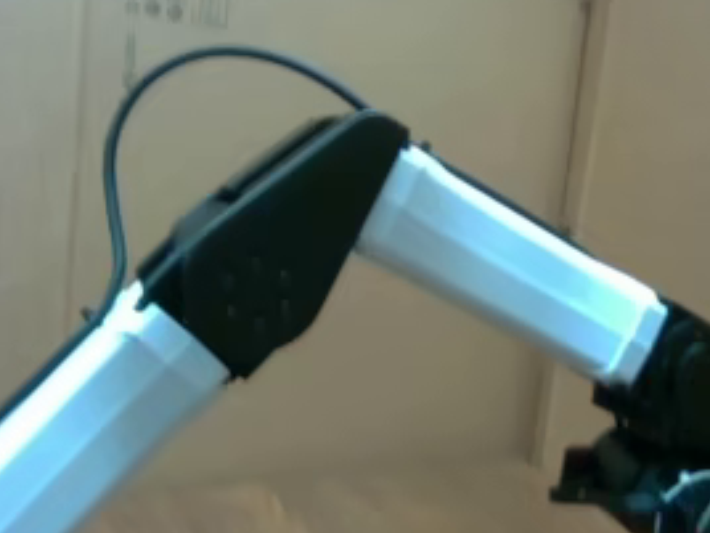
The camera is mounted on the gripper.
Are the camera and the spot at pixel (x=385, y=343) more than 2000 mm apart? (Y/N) N.
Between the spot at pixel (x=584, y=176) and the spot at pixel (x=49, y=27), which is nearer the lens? Closer: the spot at pixel (x=49, y=27)
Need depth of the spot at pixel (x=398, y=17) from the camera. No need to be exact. Its depth is about 1025 mm.
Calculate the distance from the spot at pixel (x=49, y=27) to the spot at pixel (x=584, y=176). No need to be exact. ~642 mm
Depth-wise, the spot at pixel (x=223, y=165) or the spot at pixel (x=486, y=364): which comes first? The spot at pixel (x=223, y=165), I think.
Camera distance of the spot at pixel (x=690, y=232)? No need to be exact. I'd estimate 920 mm.
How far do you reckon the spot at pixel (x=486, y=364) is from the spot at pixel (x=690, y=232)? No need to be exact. Around 346 mm, point to point.
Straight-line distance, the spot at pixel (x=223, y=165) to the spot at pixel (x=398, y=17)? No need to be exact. Close to 273 mm.
